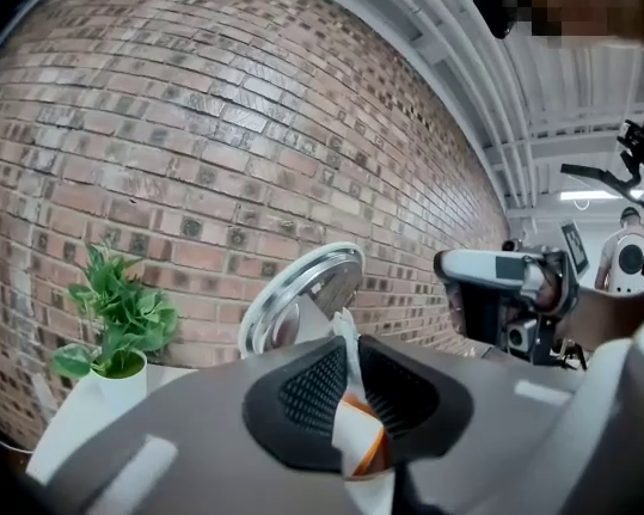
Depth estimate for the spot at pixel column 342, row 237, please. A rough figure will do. 0.55m or so.
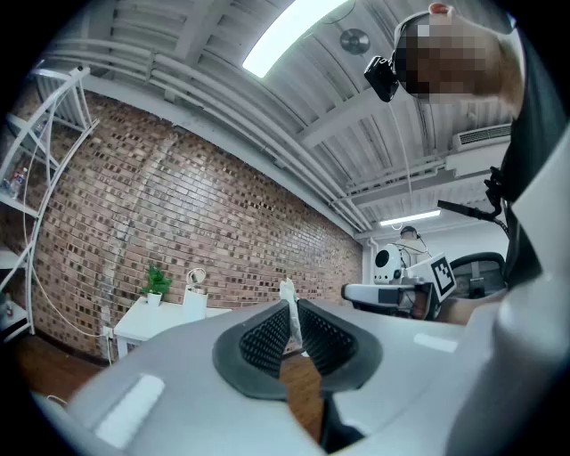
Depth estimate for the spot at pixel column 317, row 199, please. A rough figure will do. 2.37m or so.
